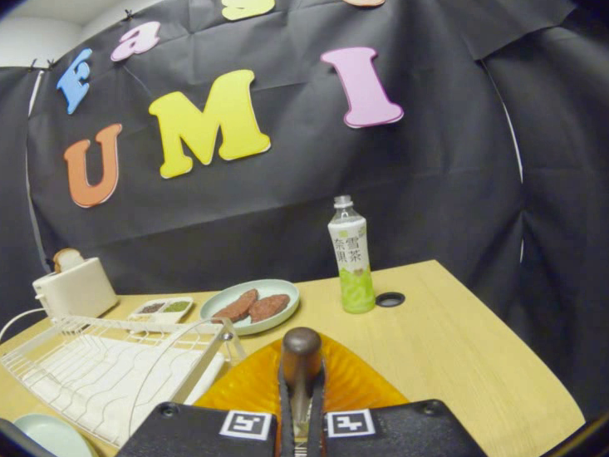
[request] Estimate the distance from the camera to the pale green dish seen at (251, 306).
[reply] 19.7 in
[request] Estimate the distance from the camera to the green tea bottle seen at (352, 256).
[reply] 15.8 in
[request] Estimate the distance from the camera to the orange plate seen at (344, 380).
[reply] 3.7 in
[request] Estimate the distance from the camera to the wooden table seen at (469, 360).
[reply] 8.7 in
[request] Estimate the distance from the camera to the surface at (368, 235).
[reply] 27.9 in
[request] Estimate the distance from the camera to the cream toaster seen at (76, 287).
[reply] 18.7 in
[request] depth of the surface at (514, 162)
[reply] 23.8 in
